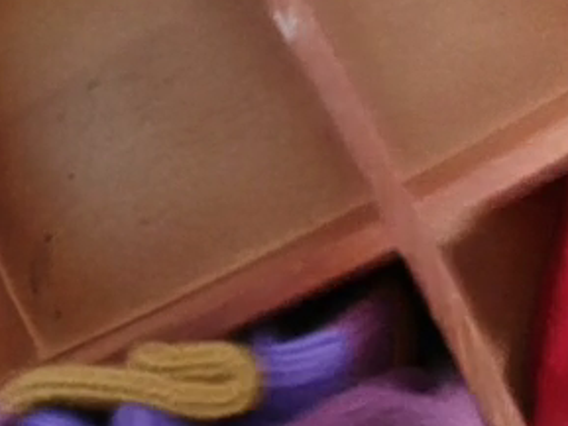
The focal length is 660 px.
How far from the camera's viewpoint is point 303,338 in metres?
0.08

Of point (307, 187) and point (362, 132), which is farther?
point (307, 187)

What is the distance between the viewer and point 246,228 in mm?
126

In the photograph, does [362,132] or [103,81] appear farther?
[103,81]

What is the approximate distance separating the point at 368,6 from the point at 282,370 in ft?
0.24

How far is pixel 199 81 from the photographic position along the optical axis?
0.12 m

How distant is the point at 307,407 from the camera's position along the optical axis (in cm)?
7.7

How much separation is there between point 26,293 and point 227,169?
0.169 feet

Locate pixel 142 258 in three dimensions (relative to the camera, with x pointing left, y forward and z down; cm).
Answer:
(2.8, 12.9, 0.9)

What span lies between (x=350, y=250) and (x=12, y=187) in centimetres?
8.5

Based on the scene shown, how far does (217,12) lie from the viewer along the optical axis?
12.4 cm

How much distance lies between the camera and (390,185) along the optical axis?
0.251 ft

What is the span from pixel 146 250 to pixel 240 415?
0.201 feet

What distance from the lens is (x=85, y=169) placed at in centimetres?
12.9

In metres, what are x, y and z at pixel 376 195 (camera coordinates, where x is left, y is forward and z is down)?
(-0.011, 0.077, -0.002)

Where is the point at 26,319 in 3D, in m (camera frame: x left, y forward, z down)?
(0.055, 0.134, 0.024)

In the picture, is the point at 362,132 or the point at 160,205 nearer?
the point at 362,132

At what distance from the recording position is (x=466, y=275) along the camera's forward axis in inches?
4.68

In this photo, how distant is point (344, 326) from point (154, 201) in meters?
0.06

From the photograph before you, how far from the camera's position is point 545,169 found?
77mm
